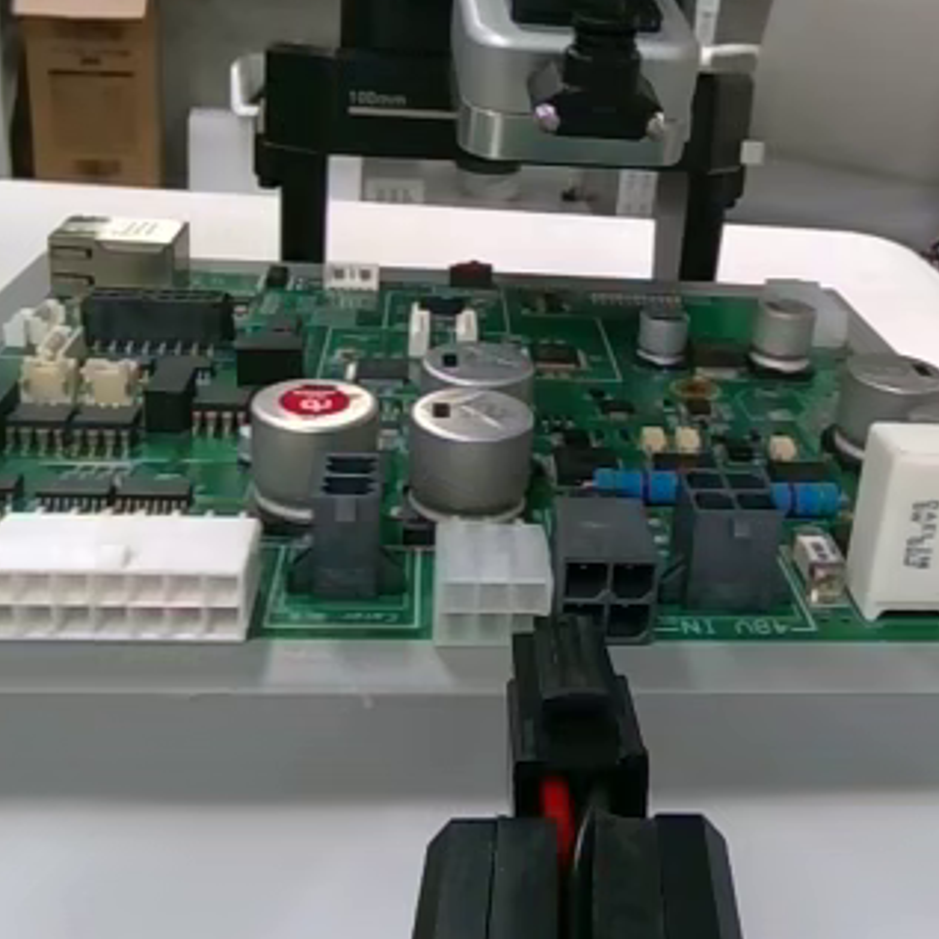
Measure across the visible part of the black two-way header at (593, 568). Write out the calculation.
Real size ≈ 1.3 cm
Endpoints: (555, 568), (656, 568)
Size in the image = 656 − 555 = 101 px
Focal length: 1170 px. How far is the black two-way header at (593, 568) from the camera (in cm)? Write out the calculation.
Distance = focal length × real size ÷ size in the image = 1170 × 1.3 ÷ 101 = 15.1 cm
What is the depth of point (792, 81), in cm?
223.9
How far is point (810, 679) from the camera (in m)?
0.141
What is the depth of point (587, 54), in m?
0.179
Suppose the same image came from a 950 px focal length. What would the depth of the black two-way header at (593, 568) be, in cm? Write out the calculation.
Distance = focal length × real size ÷ size in the image = 950 × 1.3 ÷ 101 = 12.2 cm
